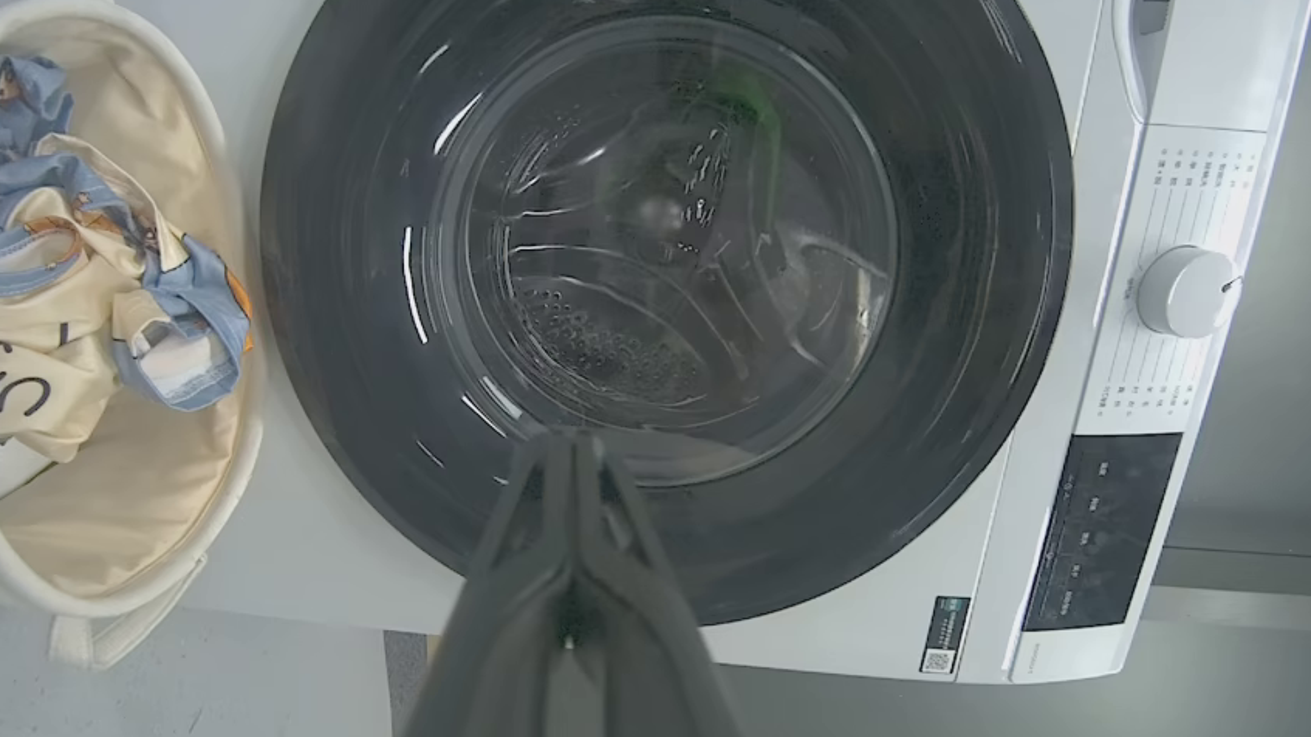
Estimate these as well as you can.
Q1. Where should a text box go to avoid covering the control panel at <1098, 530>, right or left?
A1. Left

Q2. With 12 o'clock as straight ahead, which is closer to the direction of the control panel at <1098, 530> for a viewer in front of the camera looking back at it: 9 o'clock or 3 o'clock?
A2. 9 o'clock

